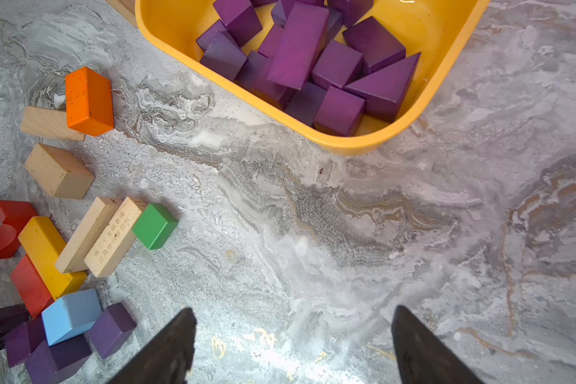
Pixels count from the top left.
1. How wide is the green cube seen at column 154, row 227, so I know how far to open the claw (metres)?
0.033
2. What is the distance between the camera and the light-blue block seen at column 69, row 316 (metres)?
0.212
